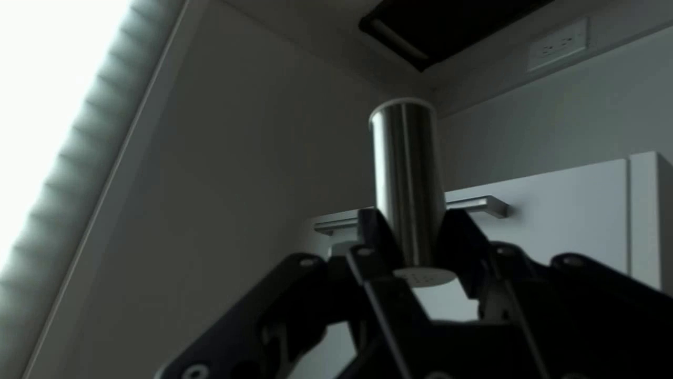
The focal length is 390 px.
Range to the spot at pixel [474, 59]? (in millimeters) Roughly 948 mm.
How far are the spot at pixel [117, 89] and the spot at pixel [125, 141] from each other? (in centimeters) I get 11.2 cm.
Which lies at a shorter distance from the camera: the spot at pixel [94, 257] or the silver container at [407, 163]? The silver container at [407, 163], by the look of it.
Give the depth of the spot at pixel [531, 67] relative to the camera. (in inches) The depth is 33.3 in.
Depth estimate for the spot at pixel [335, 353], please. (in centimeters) It's about 54.5 cm away.
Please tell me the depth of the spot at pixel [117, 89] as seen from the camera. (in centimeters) The spot at pixel [117, 89] sits about 74.5 cm away.
